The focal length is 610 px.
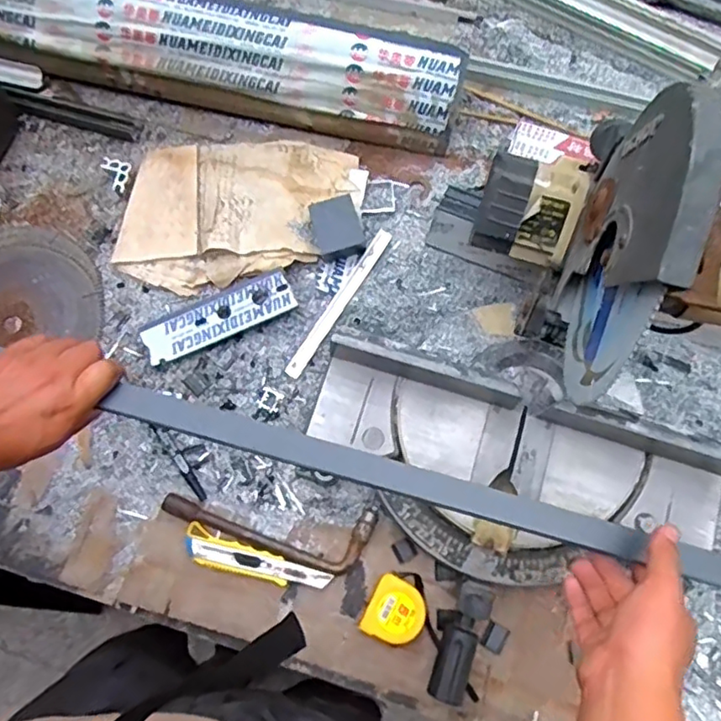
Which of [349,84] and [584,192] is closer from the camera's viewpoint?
[584,192]

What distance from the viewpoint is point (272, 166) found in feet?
2.901

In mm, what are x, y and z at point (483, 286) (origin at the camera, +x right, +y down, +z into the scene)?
(167, -101, 834)

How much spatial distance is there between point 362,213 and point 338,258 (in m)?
0.072

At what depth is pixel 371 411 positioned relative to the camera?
72.0cm

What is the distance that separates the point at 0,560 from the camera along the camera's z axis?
2.402 ft

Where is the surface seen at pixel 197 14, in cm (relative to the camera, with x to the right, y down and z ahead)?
(-22.2, -47.2, 83.9)

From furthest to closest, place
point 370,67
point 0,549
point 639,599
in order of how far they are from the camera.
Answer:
point 370,67 > point 0,549 > point 639,599

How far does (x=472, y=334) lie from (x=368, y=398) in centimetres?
15.0

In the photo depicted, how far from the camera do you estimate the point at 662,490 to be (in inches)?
27.38

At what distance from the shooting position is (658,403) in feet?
2.582

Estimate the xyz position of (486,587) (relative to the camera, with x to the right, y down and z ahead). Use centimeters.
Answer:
(14.0, 25.3, 68.4)

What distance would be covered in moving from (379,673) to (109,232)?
2.254 feet

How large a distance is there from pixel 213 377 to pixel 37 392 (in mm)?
317

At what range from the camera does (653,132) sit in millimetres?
480

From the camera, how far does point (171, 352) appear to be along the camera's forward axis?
0.813 metres

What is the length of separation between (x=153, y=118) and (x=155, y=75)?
0.067 metres

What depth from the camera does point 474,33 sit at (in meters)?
0.952

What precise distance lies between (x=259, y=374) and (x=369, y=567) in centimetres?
28.4

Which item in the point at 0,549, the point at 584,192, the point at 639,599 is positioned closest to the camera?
the point at 639,599

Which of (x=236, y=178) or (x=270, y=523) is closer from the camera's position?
(x=270, y=523)

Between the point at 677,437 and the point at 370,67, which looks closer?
the point at 677,437

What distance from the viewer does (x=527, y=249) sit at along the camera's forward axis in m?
0.673
